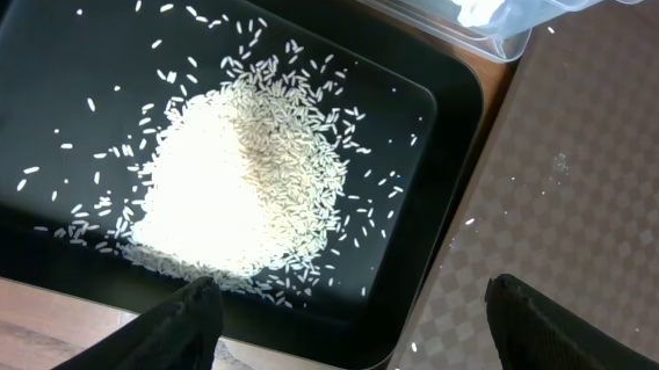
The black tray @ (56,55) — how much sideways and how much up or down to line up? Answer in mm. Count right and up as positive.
-159, 35
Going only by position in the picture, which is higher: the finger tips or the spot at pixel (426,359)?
the finger tips
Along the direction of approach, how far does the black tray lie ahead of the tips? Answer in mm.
135
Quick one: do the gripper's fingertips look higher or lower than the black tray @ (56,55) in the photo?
lower
